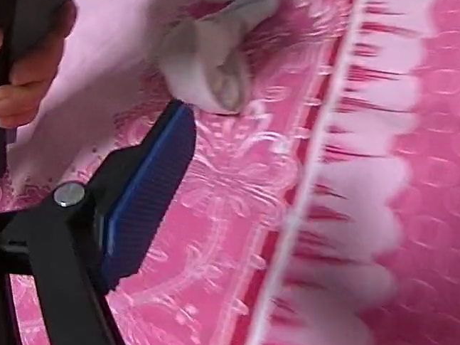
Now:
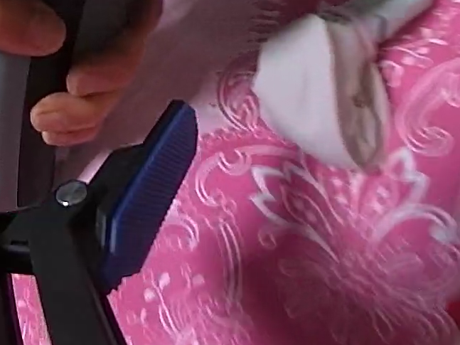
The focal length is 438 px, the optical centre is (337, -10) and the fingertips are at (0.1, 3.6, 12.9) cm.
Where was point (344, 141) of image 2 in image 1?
[212, 95]
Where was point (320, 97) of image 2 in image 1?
[195, 68]
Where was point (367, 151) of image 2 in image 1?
[230, 102]
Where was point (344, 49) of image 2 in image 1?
[213, 39]
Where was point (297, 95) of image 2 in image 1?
[182, 70]
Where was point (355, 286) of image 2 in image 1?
[225, 185]
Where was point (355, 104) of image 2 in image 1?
[222, 73]
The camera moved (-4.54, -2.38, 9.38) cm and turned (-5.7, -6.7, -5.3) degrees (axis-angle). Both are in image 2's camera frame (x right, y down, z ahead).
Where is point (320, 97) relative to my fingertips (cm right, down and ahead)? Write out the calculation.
Same point in image 1: (195, 68)
Lens distortion: small
With the camera's turn undone = (195, 68) rotated by (5.7, 6.7, 5.3) degrees = (247, 11)
Shift in y = 11 - 97 = -86 px
Pixels from centre = 11 - (-10) = 21 px
Depth = (focal length * move down - pixels from centre * move ahead) / shift = (438 * (-2.38) - 21 * 9.38) / (-86) = (-1042.44 - 196.98) / (-86) = -1239.42 / (-86) = 14.4 cm
Right of the camera = (x - centre x) * depth / focal length = (320 - 337) * 14.4 / 438 = -0.6 cm
Down from the camera = (y - centre y) * depth / focal length = (97 - (-10)) * 14.4 / 438 = 3.5 cm
Offset = (right, down, depth) - fingertips = (-0.6, 3.5, 14.4) - (0.1, 3.6, 12.9) = (-0.7, -0.1, 1.5) cm
Between the fingers? maybe
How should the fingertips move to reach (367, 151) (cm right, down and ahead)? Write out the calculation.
Same point in image 1: (230, 102)
Lens distortion: small
With the camera's turn undone = (230, 102) rotated by (5.7, 6.7, 5.3) degrees = (277, 47)
Shift in y = 47 - 151 = -104 px
Pixels from centre = 47 - (-10) = 57 px
Depth = (focal length * move down - pixels from centre * move ahead) / shift = (438 * (-2.38) - 57 * 9.38) / (-104) = (-1042.44 - 534.66) / (-104) = -1577.1 / (-104) = 15.2 cm
Right of the camera ≈ 1.1 cm
Down from the camera ≈ 5.9 cm
Offset = (right, down, depth) - fingertips = (1.1, 5.9, 15.2) - (0.1, 3.6, 12.9) = (1.0, 2.3, 2.3) cm
Between the fingers? no
